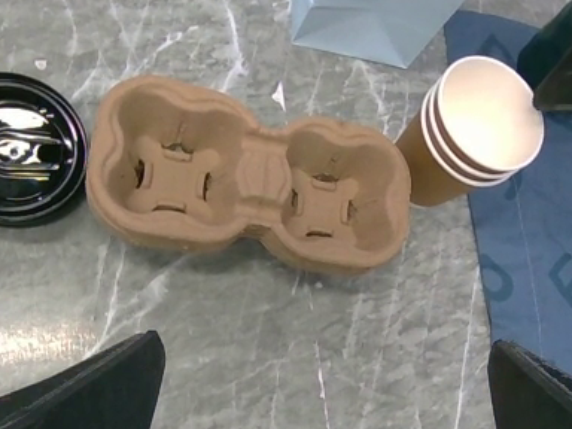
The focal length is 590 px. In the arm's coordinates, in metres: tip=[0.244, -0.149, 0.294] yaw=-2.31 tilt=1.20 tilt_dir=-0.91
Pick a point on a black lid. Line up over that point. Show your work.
Black lid: pixel (3, 146)
Spot straight below the gripper: (172, 409)
Error right in the image ≈ -0.123 m
Error up in the image ≈ 0.152 m
Image right, in the arm's axes = (cos(yaw), sin(yaw)) = (cos(-2.31), sin(-2.31)) = (-0.674, -0.739)
Image up, in the arm's axes = (-sin(yaw), cos(yaw)) = (0.739, -0.674)
Move = error right × image right + error up × image up = -0.123 × (-0.674, -0.739) + 0.152 × (0.739, -0.674) = (0.195, -0.012) m
New position = tip + move = (0.244, -0.149) + (0.195, -0.012) = (0.439, -0.161) m
Length of the move = √(0.195² + (-0.012)²) = 0.195 m
Lined up before the move (within 0.02 m)? 0.195 ≥ 0.02, so no
